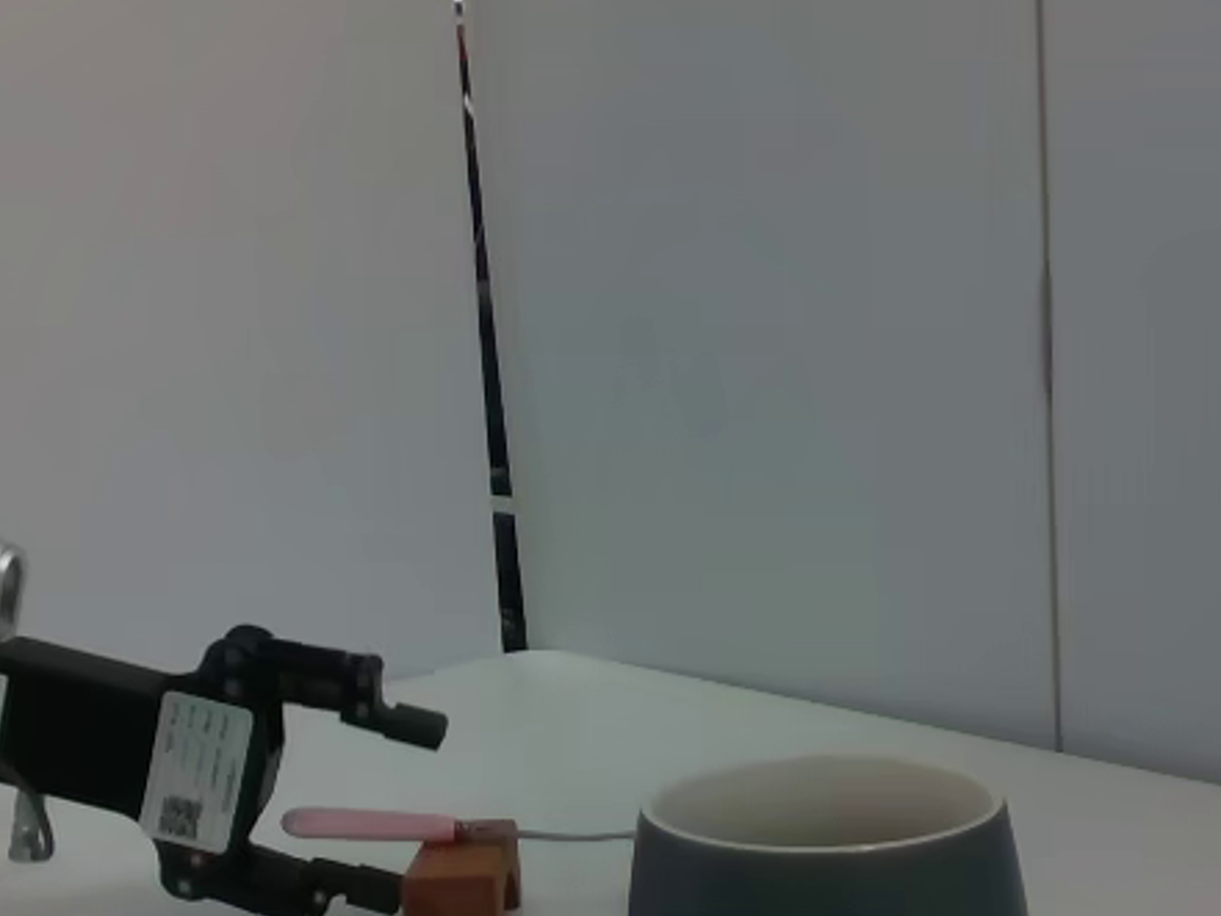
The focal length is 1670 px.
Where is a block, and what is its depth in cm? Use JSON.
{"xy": [452, 892], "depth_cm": 55.3}
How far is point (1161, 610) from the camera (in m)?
0.685
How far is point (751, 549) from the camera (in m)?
0.897
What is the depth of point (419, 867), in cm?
56.6
